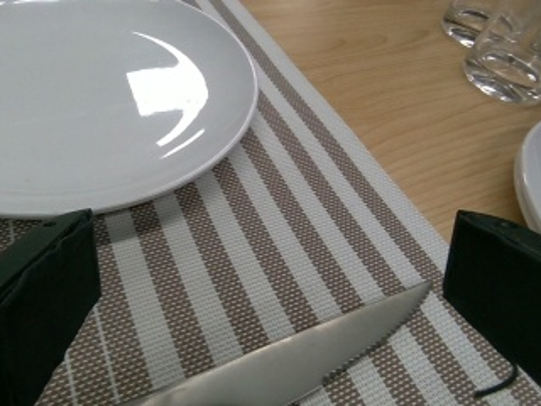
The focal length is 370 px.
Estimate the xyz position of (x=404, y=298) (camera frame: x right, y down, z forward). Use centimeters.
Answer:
(5.7, 4.1, 16.2)

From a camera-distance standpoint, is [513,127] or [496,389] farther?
[513,127]

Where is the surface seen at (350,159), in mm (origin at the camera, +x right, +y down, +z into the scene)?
(45, -25, 215)

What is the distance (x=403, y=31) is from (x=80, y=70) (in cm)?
26.9

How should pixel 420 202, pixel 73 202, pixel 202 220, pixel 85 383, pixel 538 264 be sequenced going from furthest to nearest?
pixel 420 202, pixel 202 220, pixel 73 202, pixel 85 383, pixel 538 264

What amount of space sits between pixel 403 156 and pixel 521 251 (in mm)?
161

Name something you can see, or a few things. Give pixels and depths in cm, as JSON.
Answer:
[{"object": "serrated steel table knife", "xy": [286, 361], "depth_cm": 13.6}]

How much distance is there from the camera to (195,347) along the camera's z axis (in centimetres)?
13.4

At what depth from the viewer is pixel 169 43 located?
24.1 cm

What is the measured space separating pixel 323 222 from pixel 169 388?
0.329 feet

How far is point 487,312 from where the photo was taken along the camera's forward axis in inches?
3.20

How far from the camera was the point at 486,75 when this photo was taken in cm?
28.4

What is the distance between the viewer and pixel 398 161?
0.223 meters

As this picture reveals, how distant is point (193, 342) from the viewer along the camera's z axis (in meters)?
0.135

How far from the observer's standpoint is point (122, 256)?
150 mm

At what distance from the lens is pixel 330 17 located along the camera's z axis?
32.2 cm

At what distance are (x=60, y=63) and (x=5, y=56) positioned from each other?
31 millimetres

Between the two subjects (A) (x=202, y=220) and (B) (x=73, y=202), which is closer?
(B) (x=73, y=202)
